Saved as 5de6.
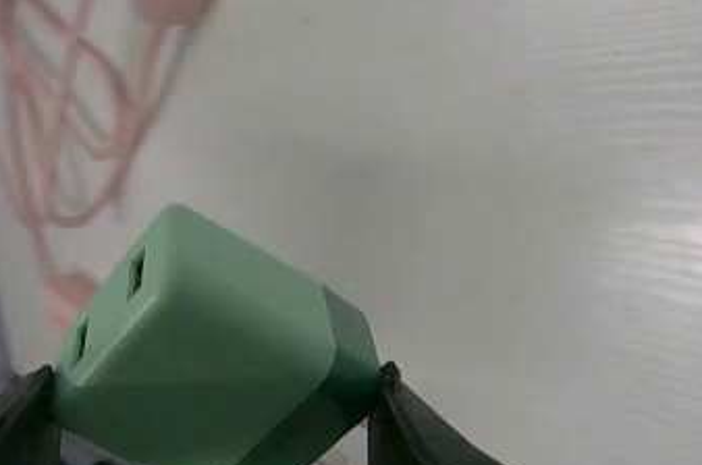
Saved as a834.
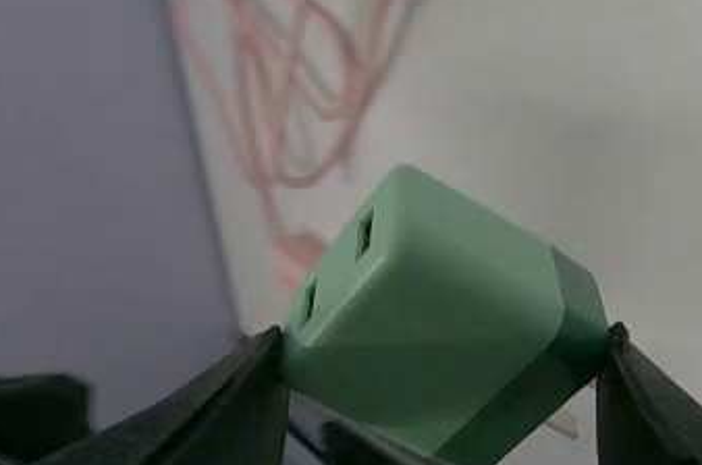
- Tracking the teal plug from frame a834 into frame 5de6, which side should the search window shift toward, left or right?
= left
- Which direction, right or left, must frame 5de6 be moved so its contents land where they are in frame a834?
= right
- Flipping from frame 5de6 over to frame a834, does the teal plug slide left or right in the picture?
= right
